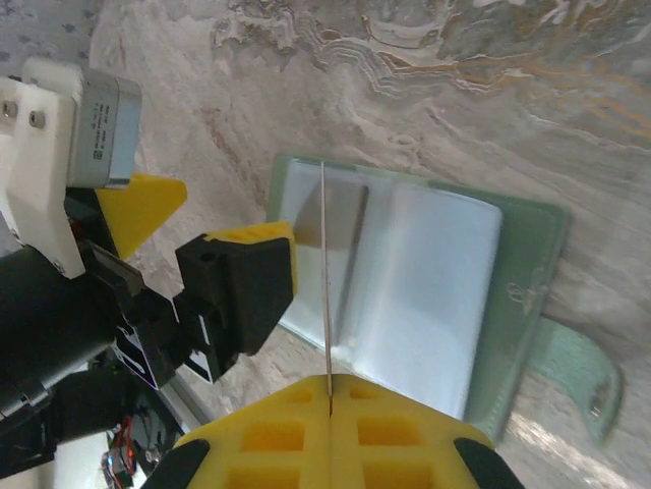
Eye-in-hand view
How far does the camera sit from the surface at x=546, y=429? -> 14.7 centimetres
How far does the camera sit from the surface at x=129, y=329? -> 16.0 centimetres
How far does the camera sit from the surface at x=362, y=32? -> 20.7 centimetres
How far does the camera sit from the surface at x=404, y=440? -> 7.2 centimetres
How far does the camera sit from the surface at x=165, y=344? -> 17.0 centimetres
